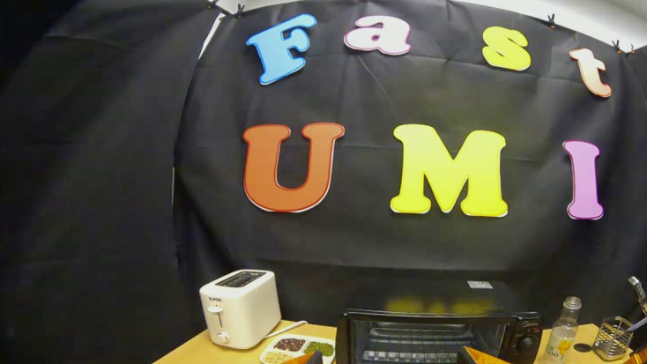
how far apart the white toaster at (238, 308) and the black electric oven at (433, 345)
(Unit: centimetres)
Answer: 41.9 cm
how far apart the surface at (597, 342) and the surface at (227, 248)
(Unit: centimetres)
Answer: 106.7 cm
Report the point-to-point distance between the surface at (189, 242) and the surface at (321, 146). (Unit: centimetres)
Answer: 53.5 cm
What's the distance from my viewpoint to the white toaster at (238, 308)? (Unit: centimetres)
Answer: 51.7 cm
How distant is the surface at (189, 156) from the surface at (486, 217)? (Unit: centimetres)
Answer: 91.7 cm
